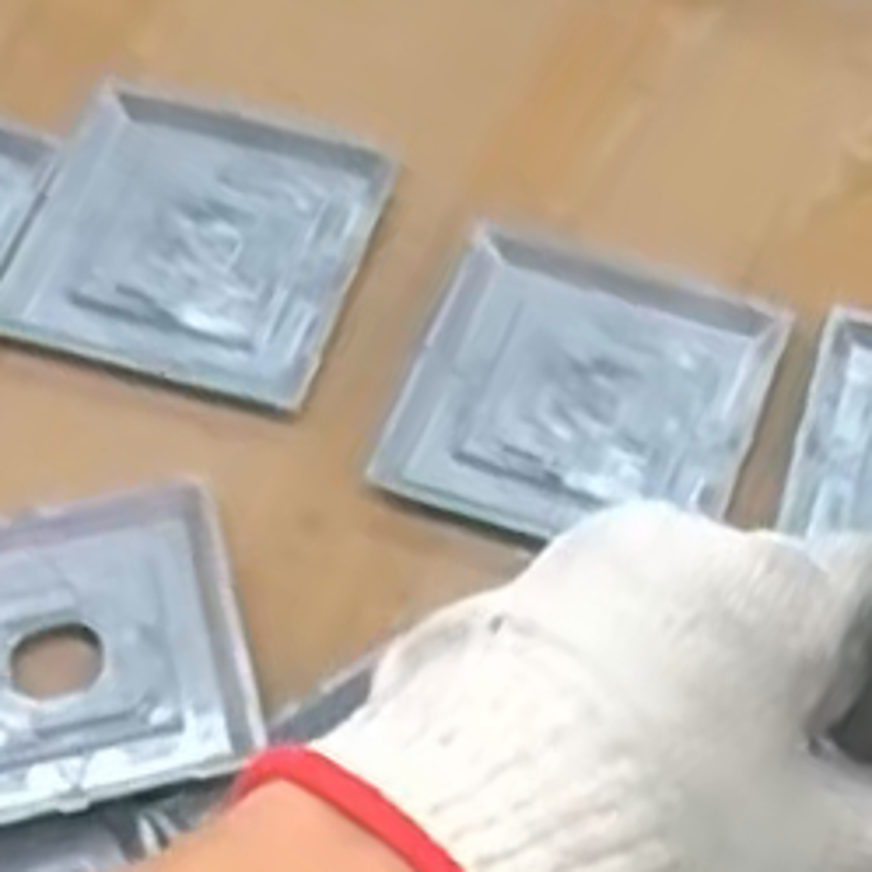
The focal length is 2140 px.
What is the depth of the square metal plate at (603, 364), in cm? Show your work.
Edges: (413, 356), (744, 462)
Actual size ≈ 9.4 cm
Apparent size = √((744 - 413)² + (462 - 356)²) = 348 px
Distance from the camera = focal length · actual size / apparent size = 2140 · 9.4 / 348 = 57.8 cm
